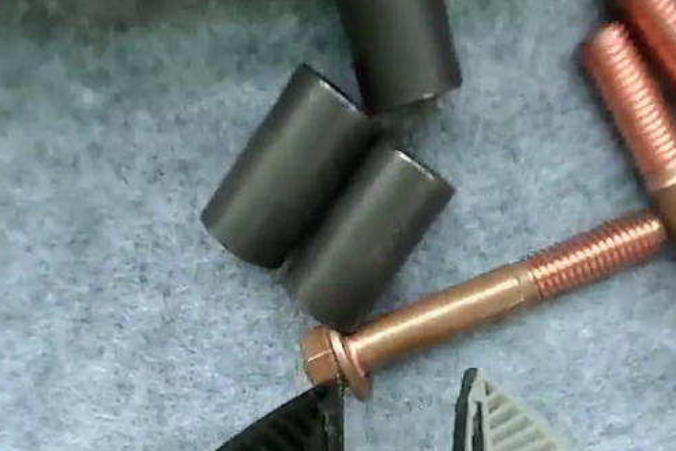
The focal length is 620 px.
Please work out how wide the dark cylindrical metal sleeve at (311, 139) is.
1.6 centimetres.
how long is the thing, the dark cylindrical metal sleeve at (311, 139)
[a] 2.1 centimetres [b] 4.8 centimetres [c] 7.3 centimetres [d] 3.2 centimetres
d
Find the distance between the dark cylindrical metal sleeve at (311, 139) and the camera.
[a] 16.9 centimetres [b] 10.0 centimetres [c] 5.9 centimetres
b
